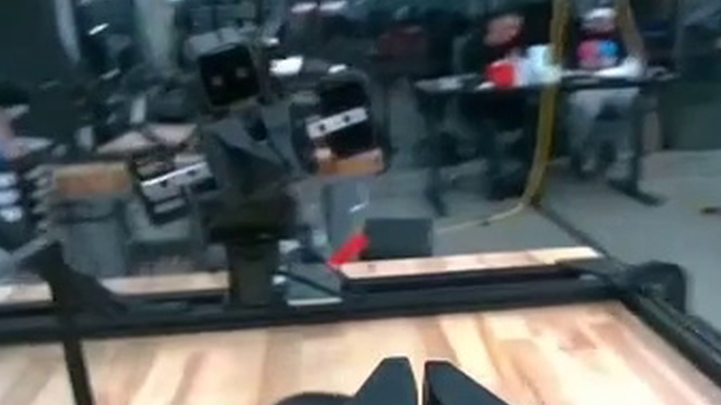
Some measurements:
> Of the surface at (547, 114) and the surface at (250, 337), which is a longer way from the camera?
the surface at (547, 114)
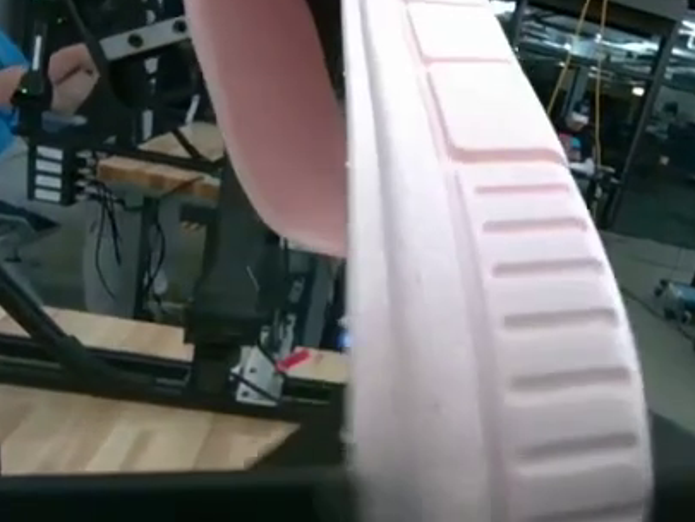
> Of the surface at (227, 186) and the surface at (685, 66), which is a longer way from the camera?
the surface at (685, 66)
